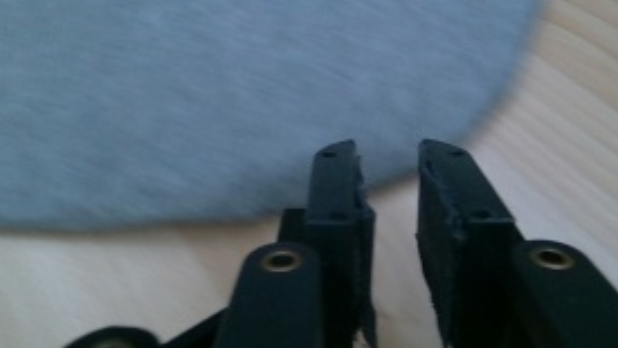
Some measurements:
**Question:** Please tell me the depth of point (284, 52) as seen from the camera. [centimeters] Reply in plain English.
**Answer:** Approximately 17 cm.

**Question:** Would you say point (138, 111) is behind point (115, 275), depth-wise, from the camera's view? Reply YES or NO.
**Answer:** YES.

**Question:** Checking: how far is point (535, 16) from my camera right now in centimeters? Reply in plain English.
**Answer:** 17 cm.

